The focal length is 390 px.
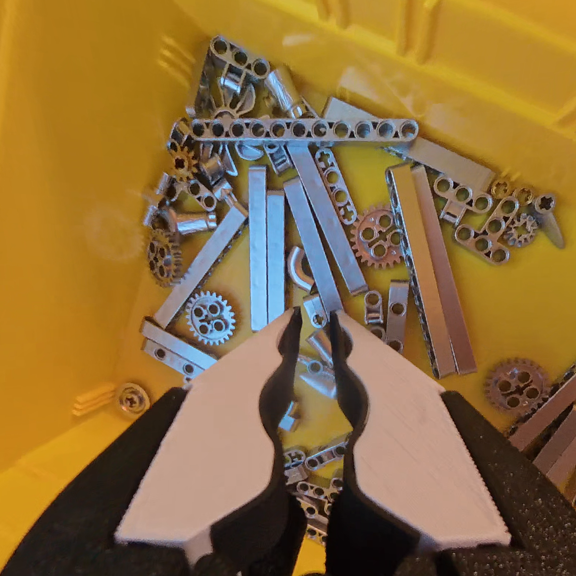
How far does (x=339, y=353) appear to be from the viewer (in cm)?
12.3

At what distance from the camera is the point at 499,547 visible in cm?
5.4

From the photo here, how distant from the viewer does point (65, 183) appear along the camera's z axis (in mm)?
144

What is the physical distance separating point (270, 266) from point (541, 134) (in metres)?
0.105

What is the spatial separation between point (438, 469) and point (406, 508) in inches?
0.46

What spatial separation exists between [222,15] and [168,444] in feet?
0.455

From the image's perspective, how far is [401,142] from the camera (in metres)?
0.150

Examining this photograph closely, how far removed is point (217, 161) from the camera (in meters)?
0.169

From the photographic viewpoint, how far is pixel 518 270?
0.153 metres

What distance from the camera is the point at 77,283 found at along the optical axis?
16.4 cm

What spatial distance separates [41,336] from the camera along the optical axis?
0.515 ft

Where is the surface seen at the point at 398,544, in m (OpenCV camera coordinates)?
(0.019, 0.045, 0.059)

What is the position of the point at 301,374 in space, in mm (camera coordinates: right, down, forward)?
(7, 42, 177)

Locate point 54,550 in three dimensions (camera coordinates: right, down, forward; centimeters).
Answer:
(-3.7, 4.2, 5.9)

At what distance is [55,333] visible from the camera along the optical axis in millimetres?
163
